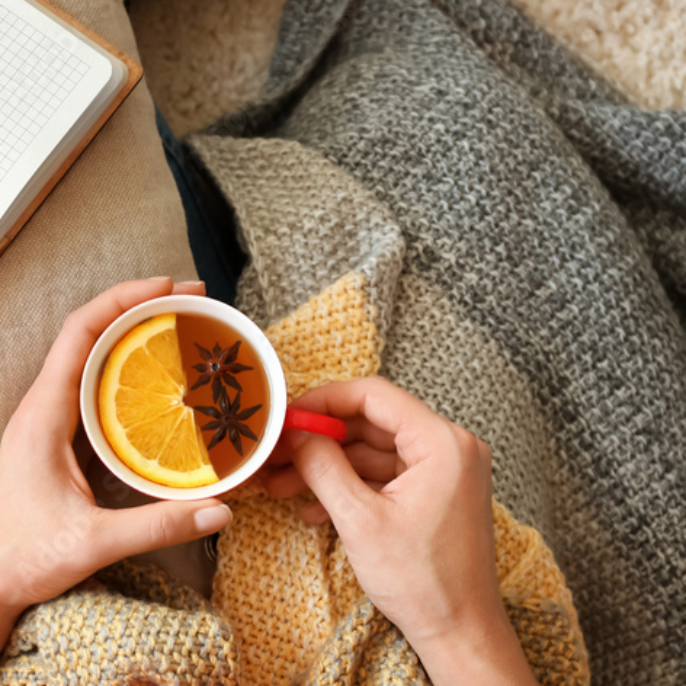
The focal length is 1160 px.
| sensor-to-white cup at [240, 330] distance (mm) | 545 |
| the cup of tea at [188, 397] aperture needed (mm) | 95 |
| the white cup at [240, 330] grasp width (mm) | 94 |
